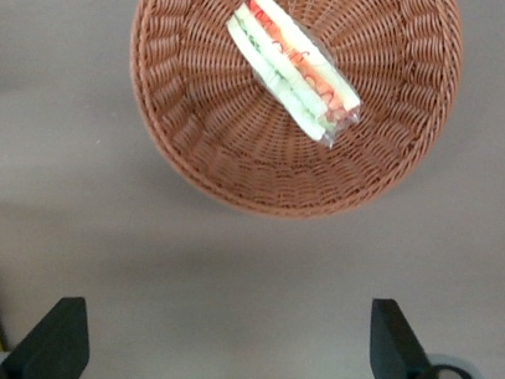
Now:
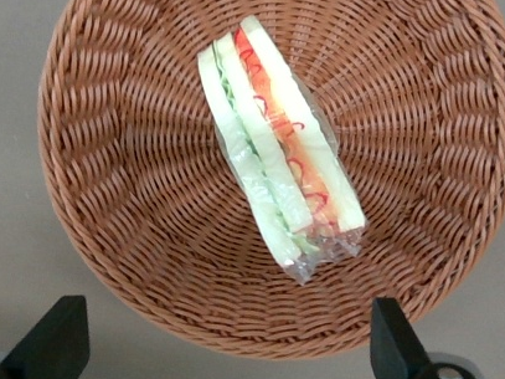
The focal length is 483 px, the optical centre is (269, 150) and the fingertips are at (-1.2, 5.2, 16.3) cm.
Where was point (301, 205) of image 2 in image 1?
[318, 101]
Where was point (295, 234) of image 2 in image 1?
[319, 119]
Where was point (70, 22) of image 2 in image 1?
[140, 25]
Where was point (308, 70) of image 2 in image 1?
[303, 14]
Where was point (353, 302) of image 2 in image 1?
[372, 165]
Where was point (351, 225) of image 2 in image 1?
[352, 105]
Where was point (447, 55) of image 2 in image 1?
out of view
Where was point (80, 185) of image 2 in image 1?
[171, 131]
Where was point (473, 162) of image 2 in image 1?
[431, 47]
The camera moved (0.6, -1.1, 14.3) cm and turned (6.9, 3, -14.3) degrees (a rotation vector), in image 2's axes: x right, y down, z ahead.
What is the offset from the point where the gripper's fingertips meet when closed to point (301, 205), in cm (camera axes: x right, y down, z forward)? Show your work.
In image 1: (318, 101)
Lens distortion: small
Corrected for the turn = (318, 101) rotated by (-6.9, -3, 14.3) degrees = (296, 169)
Shift in y = 169 − 205 = -36 px
Pixels from centre = 169 − 150 = 19 px
Depth = (focal length × move down − pixels from centre × move ahead) / shift = (483 × (-1.1) − 19 × 14.3) / (-36) = (-531.3 − 271.7) / (-36) = -803 / (-36) = 22.3 cm
Right of the camera = (x − centre x) × depth / focal length = (301 − 269) × 22.3 / 483 = 1.5 cm
Down from the camera = (y − centre y) × depth / focal length = (205 − 150) × 22.3 / 483 = 2.5 cm
From the fingertips = (right, down, depth) − fingertips = (1.5, 2.5, 22.3) − (-1.2, 5.2, 16.3) = (2.7, -2.7, 6.0) cm
Would the fingertips close on that exact spot? no
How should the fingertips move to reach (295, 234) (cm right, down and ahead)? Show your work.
In image 1: (319, 119)
Lens distortion: small
Corrected for the turn = (319, 119) rotated by (-6.9, -3, 14.3) degrees = (293, 187)
Shift in y = 187 − 234 = -47 px
Pixels from centre = 187 − 150 = 37 px
Depth = (focal length × move down − pixels from centre × move ahead) / shift = (483 × (-1.1) − 37 × 14.3) / (-47) = (-531.3 − 529.1) / (-47) = -1060.4 / (-47) = 22.6 cm
Right of the camera = (x − centre x) × depth / focal length = (295 − 269) × 22.6 / 483 = 1.2 cm
Down from the camera = (y − centre y) × depth / focal length = (234 − 150) × 22.6 / 483 = 3.9 cm
From the fingertips = (right, down, depth) − fingertips = (1.2, 3.9, 22.6) − (-1.2, 5.2, 16.3) = (2.4, -1.3, 6.3) cm
Would the fingertips close on that exact spot? no
